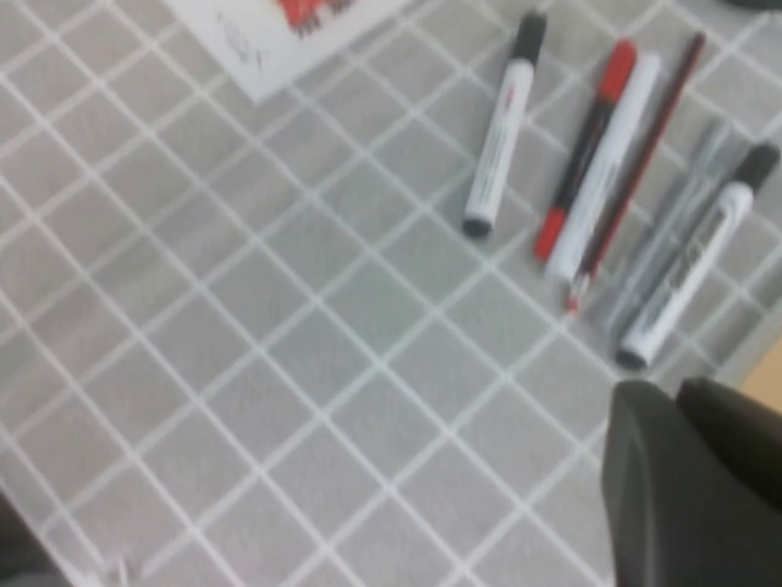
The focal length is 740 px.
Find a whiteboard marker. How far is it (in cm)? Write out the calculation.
Location: (484, 201)
Edge pixels: (492, 120), (520, 129)
Size in pixels = √((520 - 492)² + (129 - 120)²) = 29 px
Actual size ≈ 1.6 cm
Depth = focal length × actual size / size in pixels = 740 × 1.6 / 29 = 40.8 cm
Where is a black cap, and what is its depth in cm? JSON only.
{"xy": [761, 159], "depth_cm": 38.4}
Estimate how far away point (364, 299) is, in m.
0.374
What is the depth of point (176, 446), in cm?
35.1
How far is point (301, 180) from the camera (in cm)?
40.1
